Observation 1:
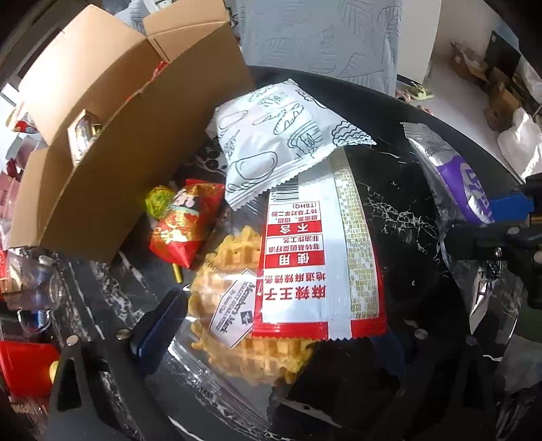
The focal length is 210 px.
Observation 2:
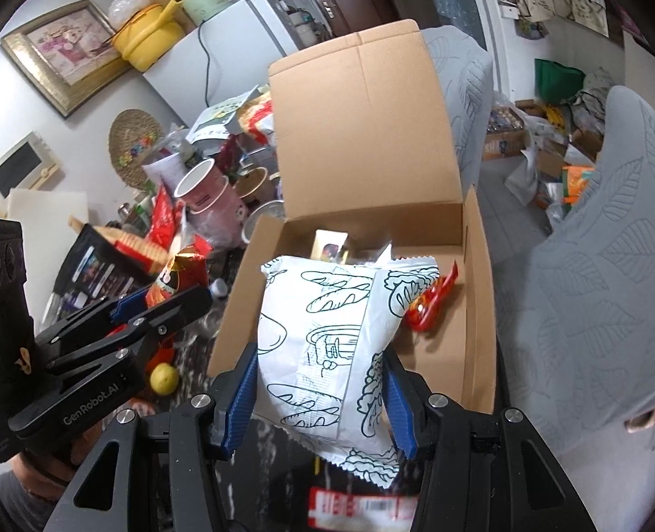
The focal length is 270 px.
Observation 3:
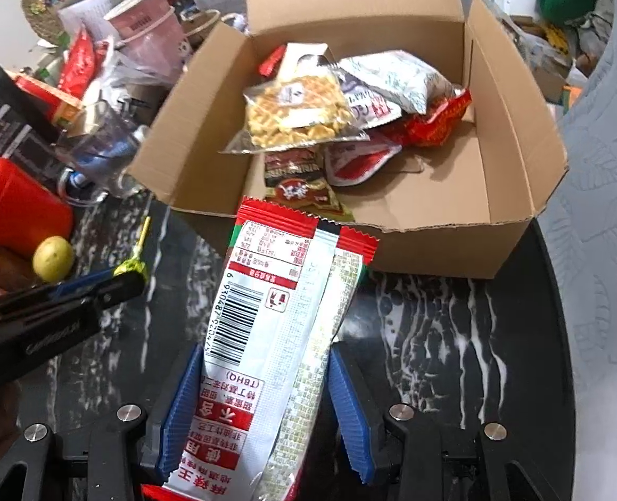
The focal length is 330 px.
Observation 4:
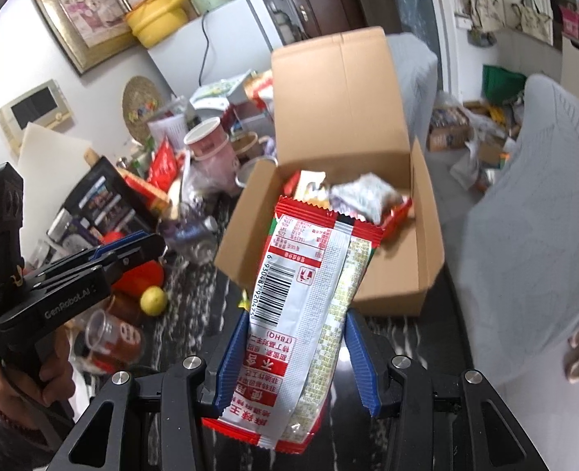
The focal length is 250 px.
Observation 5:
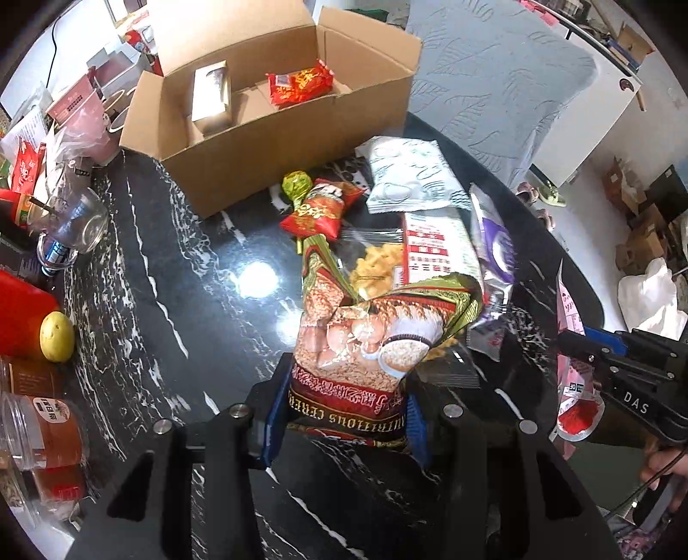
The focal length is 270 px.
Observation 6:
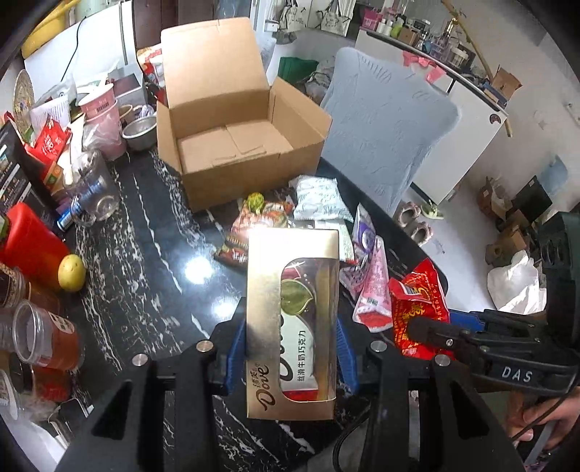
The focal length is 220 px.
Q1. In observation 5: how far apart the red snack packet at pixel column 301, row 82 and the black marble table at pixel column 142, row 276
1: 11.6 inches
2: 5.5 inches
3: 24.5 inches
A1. 1

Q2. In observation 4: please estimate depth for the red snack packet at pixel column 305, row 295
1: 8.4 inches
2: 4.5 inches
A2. 2

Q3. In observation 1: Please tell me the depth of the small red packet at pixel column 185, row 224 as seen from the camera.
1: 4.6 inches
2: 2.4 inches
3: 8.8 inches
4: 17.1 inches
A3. 1

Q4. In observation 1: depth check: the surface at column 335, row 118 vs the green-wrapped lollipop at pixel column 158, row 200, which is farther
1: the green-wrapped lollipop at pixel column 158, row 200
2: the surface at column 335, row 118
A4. 1

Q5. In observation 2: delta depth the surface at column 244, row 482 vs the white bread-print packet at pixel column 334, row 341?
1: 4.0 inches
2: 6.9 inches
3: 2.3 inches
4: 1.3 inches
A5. 2

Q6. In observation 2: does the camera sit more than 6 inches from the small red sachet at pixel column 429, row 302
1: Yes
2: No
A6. 1

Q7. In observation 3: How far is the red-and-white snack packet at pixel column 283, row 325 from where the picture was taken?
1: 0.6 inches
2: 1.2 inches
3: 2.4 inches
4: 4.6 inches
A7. 4

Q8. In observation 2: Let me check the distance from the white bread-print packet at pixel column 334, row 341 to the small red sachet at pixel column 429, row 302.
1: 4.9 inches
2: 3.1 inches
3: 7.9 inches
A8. 3

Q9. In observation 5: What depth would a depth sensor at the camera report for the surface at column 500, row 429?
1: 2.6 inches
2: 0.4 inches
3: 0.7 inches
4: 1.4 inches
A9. 1

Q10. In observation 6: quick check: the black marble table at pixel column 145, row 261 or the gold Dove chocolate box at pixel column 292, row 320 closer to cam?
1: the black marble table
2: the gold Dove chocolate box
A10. 2

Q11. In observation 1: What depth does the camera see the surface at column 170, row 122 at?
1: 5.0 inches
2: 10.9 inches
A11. 1

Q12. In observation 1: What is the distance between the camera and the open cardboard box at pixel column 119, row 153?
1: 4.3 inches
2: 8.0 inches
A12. 1

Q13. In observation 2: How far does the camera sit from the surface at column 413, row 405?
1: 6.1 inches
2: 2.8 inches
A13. 2

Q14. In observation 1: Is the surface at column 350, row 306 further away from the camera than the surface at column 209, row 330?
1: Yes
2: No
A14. 2

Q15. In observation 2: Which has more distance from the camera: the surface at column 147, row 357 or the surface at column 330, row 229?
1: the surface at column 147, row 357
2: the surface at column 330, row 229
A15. 2

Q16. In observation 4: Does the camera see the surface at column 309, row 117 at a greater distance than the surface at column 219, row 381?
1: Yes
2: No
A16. 1

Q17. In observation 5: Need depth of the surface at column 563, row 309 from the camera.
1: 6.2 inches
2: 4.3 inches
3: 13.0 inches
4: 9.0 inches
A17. 1

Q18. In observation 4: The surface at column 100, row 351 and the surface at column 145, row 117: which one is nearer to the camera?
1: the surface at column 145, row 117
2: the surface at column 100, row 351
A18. 2

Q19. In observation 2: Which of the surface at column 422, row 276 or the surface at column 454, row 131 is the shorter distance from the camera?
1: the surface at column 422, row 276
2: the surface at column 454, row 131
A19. 1

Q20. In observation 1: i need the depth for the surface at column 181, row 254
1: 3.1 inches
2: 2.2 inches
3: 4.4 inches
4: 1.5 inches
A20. 3

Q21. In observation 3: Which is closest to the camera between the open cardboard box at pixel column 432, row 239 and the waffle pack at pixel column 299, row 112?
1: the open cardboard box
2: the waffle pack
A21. 1

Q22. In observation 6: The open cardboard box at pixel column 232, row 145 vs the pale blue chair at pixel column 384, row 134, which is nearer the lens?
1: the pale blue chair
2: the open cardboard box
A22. 2

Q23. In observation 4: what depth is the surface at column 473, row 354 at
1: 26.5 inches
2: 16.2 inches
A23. 2

